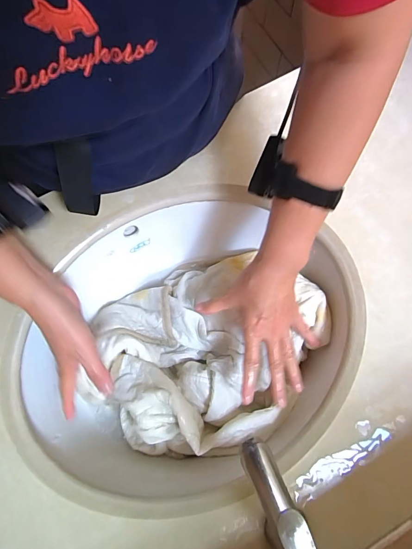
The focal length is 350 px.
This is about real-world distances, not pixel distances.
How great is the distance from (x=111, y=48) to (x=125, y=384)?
39.2 cm

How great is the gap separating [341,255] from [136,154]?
0.921 feet

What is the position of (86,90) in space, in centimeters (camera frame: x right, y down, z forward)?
(-8.3, -12.9, 24.6)

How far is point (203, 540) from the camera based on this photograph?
0.37m

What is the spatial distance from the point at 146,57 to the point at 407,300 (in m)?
0.39

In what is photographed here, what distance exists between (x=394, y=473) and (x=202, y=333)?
28.1 centimetres

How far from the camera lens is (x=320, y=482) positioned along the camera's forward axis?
382mm

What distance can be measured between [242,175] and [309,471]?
371mm

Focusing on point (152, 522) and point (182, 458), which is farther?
point (182, 458)

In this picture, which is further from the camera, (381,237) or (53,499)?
(381,237)

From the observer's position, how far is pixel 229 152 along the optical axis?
0.49 m

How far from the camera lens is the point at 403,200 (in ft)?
1.49

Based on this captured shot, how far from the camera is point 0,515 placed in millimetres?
373

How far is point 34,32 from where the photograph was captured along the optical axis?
0.679 feet

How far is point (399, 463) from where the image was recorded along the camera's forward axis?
0.39m

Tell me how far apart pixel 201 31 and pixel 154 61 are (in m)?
0.04

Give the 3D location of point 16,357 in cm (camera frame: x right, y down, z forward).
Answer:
(-23.1, 10.2, 43.0)

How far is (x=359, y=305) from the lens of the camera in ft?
1.43

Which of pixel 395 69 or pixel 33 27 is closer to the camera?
pixel 33 27

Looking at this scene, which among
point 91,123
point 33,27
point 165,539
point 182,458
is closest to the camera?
point 33,27

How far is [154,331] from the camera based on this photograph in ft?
1.71

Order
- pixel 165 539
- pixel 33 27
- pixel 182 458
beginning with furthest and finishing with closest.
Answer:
pixel 182 458 > pixel 165 539 > pixel 33 27

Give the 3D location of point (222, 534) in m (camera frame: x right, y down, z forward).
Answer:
(0.017, 0.274, 0.370)
